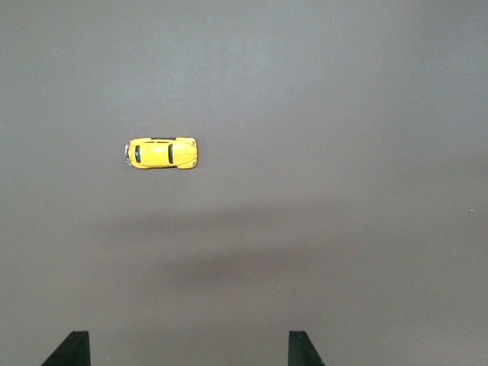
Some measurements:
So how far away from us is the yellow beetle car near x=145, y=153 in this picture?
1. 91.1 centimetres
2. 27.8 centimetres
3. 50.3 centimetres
3
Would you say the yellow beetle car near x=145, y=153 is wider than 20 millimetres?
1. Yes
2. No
1
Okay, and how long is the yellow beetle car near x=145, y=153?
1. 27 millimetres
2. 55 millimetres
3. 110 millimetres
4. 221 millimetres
3
